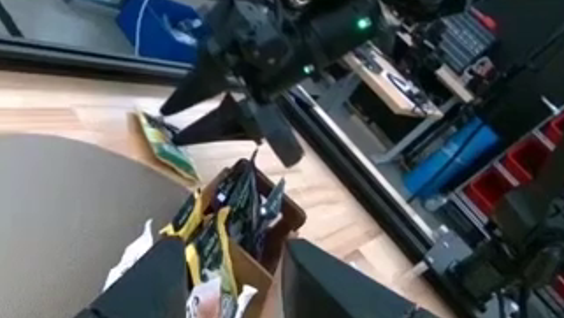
* **point (39, 62) observed depth:** 44 cm.
* **range to point (278, 218):** 44 cm.
* **Euclidean distance point (278, 218) to point (39, 62):** 23 cm.
* **which farther point (76, 285) vs point (301, 185):** Point (301, 185).
* **point (213, 115) depth beyond point (125, 209):** 12 cm.
* **point (46, 290) depth value:** 29 cm.
